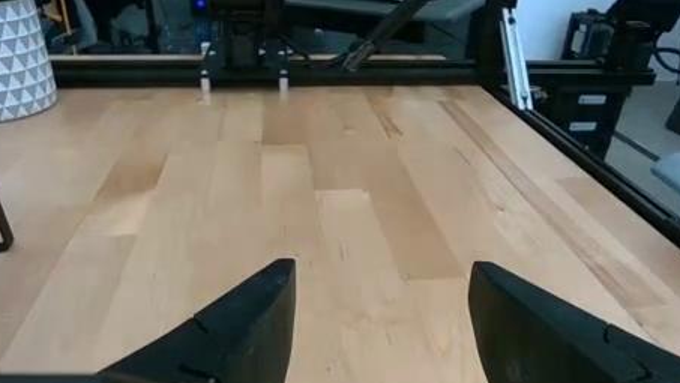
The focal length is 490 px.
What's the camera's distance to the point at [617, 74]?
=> 0.758 metres
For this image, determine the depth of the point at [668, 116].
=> 3.163 metres
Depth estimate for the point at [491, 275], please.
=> 0.094 metres
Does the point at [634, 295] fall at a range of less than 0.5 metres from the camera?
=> yep
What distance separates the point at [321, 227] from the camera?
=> 0.390 metres
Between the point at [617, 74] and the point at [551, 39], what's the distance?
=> 2.501 metres
